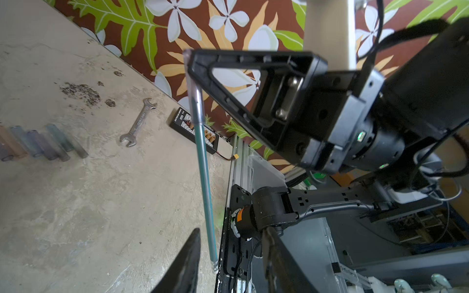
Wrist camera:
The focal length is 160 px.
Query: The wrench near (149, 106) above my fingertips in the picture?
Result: Yes.
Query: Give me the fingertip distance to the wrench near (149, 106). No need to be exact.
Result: My estimate: 16 inches.
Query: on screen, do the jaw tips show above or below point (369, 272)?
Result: The jaw tips appear above point (369, 272) in the image.
